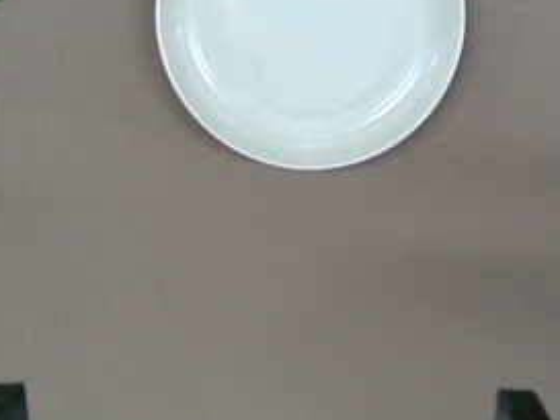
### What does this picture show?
An empty, pale round plate sits on a plain brownish-grey surface, partly cut off by the top of the picture.

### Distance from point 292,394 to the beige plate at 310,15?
Roughly 28.1 centimeters.

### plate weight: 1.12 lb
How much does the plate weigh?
1.12 lb

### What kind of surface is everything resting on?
A plain brownish-grey surface

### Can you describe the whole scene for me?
A shiny, pale round plate lies at the top of the view, with its upper part out of frame and nothing on the part that shows. The rest of the scene is a bare brownish-grey surface. Two dark tips, likely the gripper's fingers, poke in at the bottom corners.

